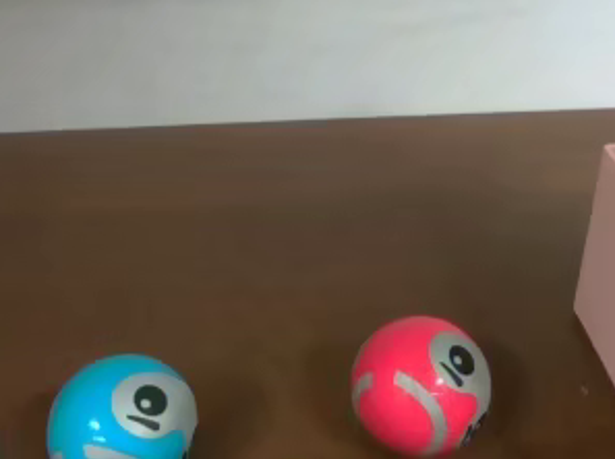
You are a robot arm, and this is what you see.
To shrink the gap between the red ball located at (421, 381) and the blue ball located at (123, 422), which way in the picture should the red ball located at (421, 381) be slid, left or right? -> Left.
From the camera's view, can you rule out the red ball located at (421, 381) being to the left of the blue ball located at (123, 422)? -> Yes.
